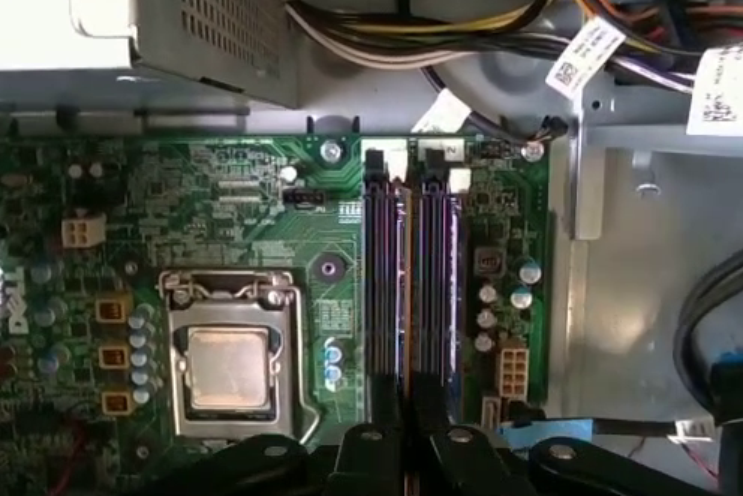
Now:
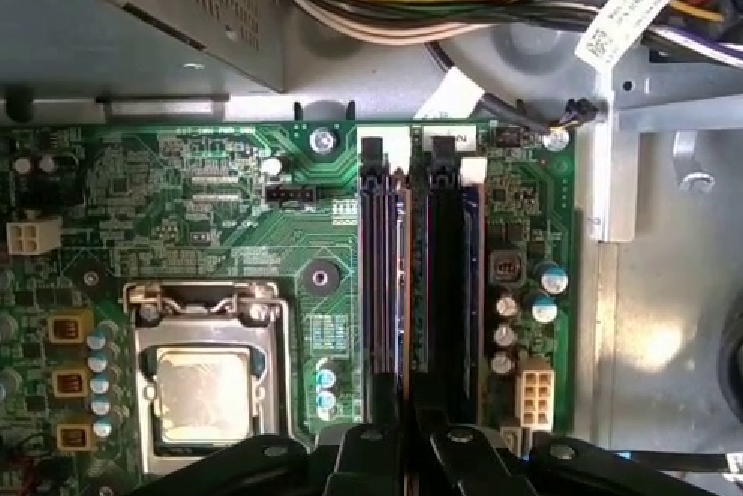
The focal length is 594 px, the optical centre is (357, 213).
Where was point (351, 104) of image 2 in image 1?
[356, 118]
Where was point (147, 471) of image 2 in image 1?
[179, 433]
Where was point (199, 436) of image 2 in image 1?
[224, 403]
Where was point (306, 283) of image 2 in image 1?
[316, 273]
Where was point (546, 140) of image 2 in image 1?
[524, 151]
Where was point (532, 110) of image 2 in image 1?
[512, 125]
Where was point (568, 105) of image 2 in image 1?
[544, 121]
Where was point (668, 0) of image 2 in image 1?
[624, 39]
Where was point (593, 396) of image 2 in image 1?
[565, 372]
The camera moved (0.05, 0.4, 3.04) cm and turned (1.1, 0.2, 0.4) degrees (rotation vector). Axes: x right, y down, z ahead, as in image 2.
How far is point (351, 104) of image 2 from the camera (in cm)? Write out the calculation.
In image 1: (356, 118)
Lens distortion: small
Corrected for the turn = (356, 118) rotated by (-1.1, -0.2, -0.4) degrees = (353, 130)
Parallax in y = 130 - 104 = 26 px
Pixels from centre = 130 - 213 = -83 px
Depth = (focal length * move down - pixels from centre * move ahead) / parallax = (594 * 0.4 - (-83) * 3.04) / 26 = (237.6 - (-252.32)) / 26 = 489.92 / 26 = 18.8 cm
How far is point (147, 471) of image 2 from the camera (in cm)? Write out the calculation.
In image 1: (179, 433)
Lens distortion: small
Corrected for the turn = (179, 433) rotated by (-1.1, -0.2, -0.4) degrees = (177, 448)
Parallax in x = 177 - 147 = 30 px
Pixels from centre = 177 - 357 = -180 px
Depth = (focal length * move right - pixels from centre * move ahead) / parallax = (594 * 0.05 - (-180) * 3.04) / 30 = (29.7 - (-547.2)) / 30 = 576.9 / 30 = 19.2 cm
